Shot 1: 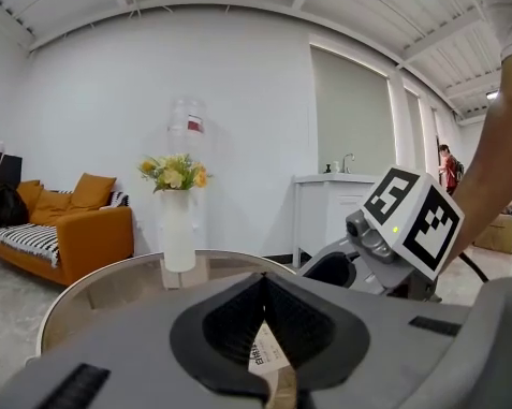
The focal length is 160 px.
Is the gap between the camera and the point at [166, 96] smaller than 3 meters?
yes
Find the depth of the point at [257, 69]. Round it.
approx. 1.3 meters
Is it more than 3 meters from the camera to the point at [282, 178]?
no
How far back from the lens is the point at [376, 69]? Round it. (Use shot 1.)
approx. 1.6 meters
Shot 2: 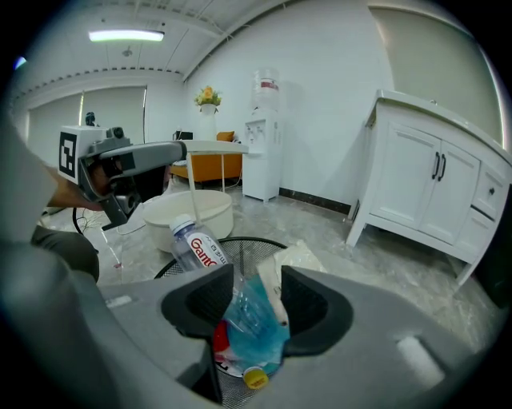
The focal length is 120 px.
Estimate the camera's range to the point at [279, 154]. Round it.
approx. 1.2 meters
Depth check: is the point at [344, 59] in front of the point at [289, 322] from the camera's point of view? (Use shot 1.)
no
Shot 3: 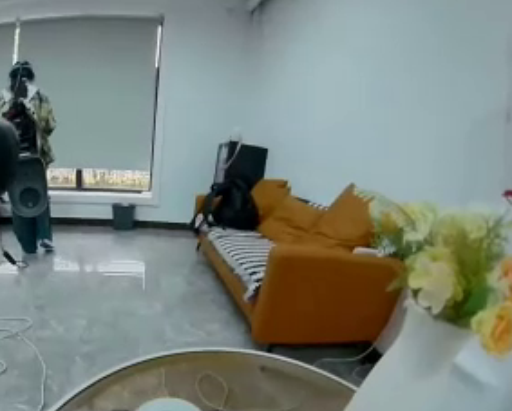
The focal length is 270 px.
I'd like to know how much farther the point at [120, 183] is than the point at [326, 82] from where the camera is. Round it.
approx. 1.1 meters
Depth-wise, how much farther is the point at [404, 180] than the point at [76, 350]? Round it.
approx. 0.5 meters
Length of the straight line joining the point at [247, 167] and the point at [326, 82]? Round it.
approx. 1.1 meters
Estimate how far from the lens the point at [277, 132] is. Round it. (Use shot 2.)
approx. 1.0 meters
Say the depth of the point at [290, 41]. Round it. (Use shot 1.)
approx. 1.3 meters
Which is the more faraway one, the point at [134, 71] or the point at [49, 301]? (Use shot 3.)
the point at [134, 71]
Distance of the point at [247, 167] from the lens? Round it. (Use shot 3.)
approx. 2.9 meters
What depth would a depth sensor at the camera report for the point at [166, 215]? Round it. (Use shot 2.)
approx. 0.4 meters
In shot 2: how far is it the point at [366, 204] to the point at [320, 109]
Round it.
approx. 0.9 meters
